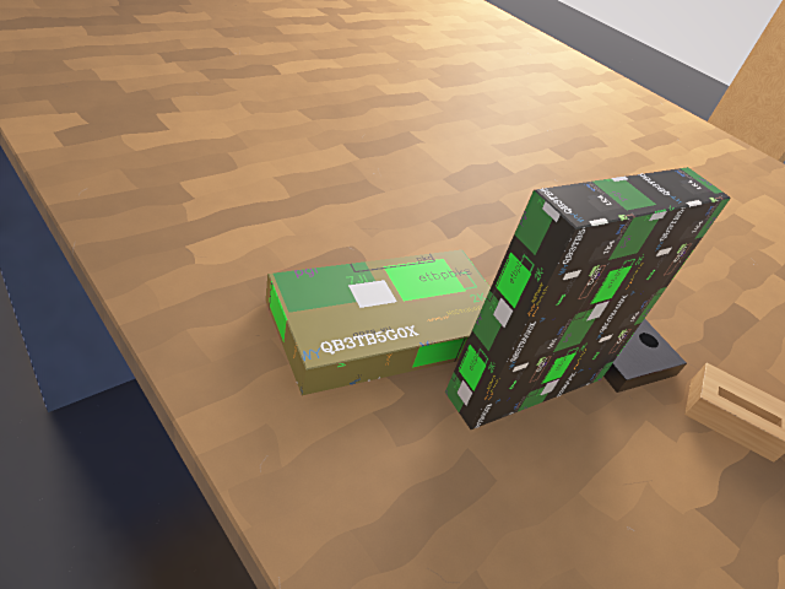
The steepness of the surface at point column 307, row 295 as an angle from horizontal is 0°.
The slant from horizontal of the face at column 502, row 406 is 90°.
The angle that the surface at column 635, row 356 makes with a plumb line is 90°.
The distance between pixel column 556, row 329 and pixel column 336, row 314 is 6.2 inches.
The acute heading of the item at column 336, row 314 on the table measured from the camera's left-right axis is 24°.
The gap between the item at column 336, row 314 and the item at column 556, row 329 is 0.7 inches.
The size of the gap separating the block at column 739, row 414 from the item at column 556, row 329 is 2.8 inches.
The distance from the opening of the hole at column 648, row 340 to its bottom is 0.3 inches.
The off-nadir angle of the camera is 48°.
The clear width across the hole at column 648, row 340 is 0.7 inches.
